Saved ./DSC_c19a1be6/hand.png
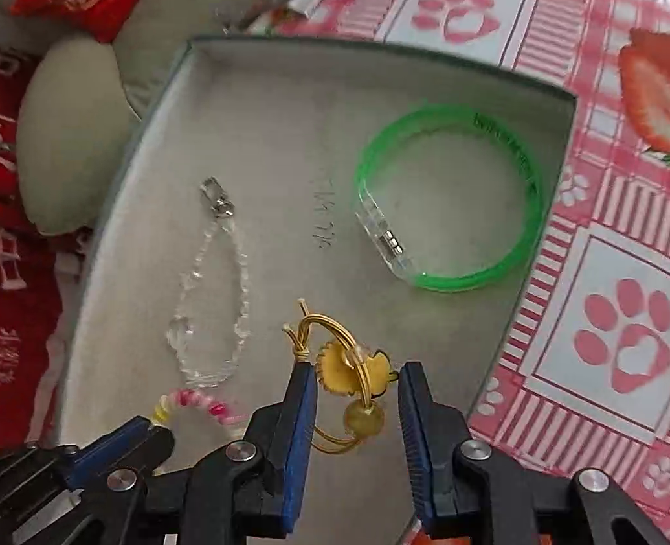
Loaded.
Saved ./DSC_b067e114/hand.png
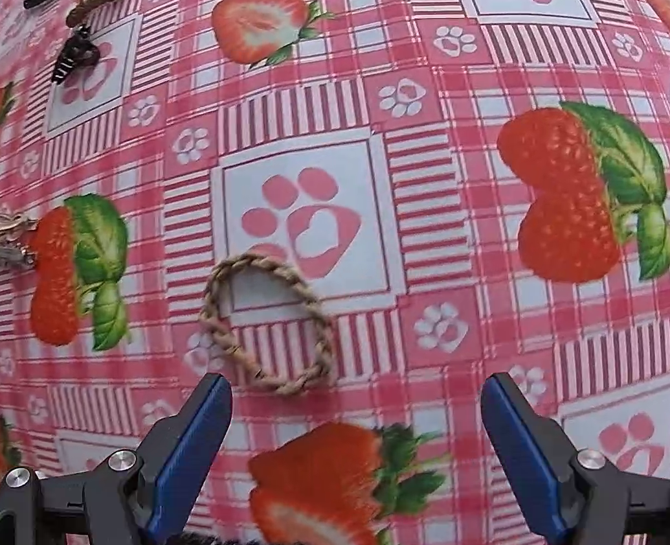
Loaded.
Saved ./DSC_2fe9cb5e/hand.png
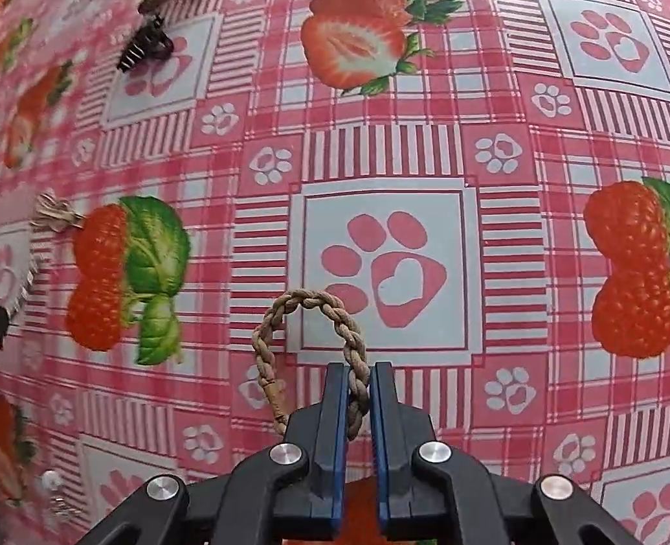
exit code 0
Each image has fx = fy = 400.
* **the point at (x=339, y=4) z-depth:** 17.8 centimeters
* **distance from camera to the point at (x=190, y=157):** 17.9 centimeters
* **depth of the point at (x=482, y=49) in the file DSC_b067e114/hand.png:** 15.1 centimeters
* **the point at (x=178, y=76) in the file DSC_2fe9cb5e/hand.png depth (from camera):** 19.1 centimeters
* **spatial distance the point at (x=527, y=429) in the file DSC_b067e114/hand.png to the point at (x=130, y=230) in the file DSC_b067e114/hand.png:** 17.9 centimeters
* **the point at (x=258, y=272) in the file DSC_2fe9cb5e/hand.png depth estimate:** 16.3 centimeters
